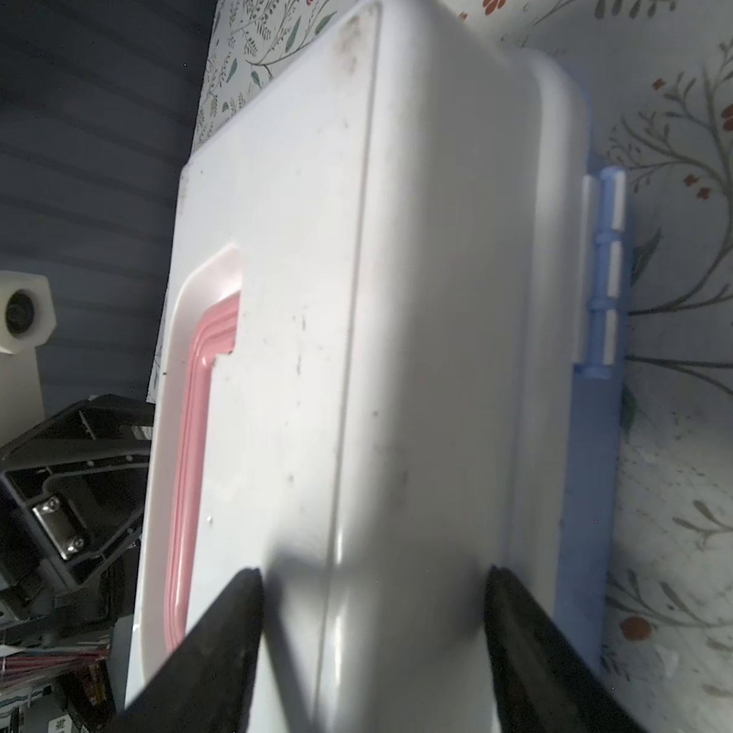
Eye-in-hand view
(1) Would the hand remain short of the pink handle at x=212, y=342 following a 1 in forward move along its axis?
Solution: yes
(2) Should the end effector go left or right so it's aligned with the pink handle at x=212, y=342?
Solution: left
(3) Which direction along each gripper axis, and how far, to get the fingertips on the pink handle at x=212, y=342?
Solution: left 2.1 in, up 1.1 in, forward 2.6 in
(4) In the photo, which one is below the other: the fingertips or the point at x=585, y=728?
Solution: the point at x=585, y=728
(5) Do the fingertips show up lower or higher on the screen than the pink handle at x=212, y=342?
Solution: lower
